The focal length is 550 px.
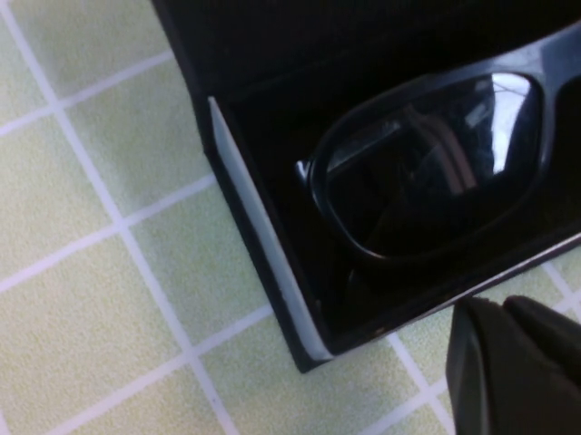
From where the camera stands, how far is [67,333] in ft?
0.478

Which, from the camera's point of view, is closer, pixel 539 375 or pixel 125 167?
pixel 539 375

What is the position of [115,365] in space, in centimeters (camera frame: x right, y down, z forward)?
(-4.5, 3.7, 14.4)

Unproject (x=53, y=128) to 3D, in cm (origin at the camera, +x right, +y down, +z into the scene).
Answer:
(-6.8, -2.8, 16.1)

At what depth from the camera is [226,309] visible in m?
0.149

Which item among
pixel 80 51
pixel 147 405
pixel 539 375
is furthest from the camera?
pixel 80 51

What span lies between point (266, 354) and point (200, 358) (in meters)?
0.017

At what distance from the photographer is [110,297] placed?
0.488 ft

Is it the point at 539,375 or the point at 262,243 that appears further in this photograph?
the point at 262,243

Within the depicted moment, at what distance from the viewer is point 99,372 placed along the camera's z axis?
0.143m

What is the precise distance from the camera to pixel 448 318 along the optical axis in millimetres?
150

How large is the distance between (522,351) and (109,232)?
0.362 feet

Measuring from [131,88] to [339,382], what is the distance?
0.105m

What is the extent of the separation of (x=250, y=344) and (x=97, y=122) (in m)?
0.079

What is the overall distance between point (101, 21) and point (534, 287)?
0.494 ft

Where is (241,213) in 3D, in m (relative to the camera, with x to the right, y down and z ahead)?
(-0.013, -0.003, 0.155)

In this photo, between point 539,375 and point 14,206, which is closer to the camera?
point 539,375

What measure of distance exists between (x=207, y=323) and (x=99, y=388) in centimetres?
3.2

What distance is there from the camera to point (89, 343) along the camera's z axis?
145mm

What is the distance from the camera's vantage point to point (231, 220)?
6.13 inches

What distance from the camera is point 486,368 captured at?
84 mm

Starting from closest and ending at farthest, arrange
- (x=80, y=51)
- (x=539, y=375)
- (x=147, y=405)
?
1. (x=539, y=375)
2. (x=147, y=405)
3. (x=80, y=51)

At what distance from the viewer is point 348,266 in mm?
137
